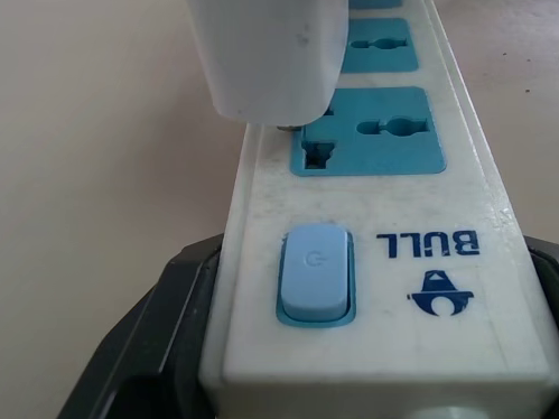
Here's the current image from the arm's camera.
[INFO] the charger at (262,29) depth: 7 cm.
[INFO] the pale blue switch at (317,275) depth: 7 cm.
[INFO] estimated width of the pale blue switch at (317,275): 1 cm.
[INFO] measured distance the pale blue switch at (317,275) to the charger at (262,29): 4 cm.
